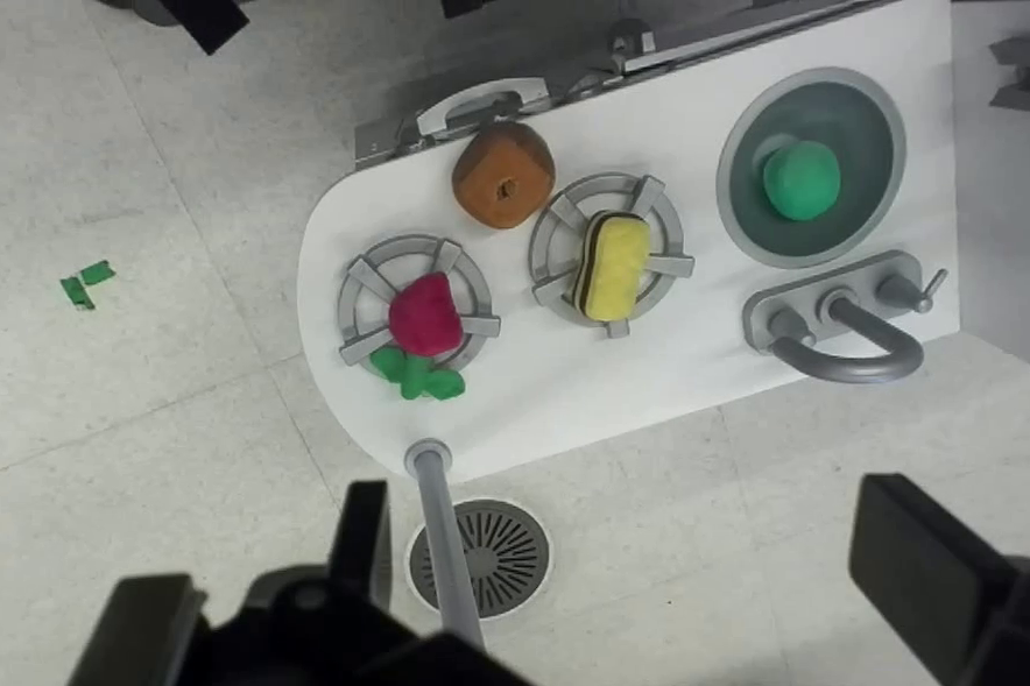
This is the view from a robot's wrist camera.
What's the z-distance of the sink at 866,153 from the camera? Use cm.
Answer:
Around 72.1cm.
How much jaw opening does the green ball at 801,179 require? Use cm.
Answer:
Around 6.4cm.
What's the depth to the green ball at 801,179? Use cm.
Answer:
Around 71.4cm.
